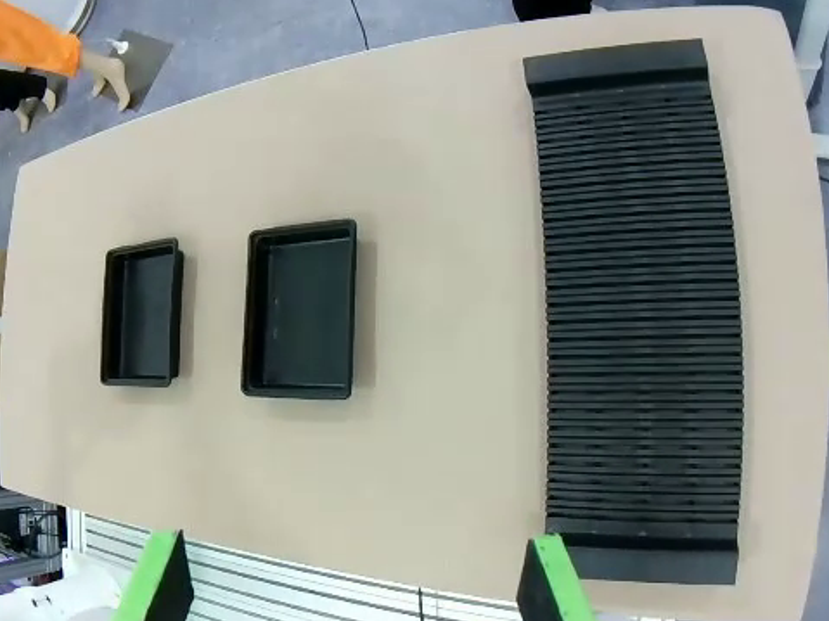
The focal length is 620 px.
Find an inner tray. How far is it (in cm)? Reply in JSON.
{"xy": [141, 352], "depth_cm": 81.7}
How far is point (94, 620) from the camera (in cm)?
92.1
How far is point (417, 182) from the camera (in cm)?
62.7
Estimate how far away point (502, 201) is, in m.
0.58
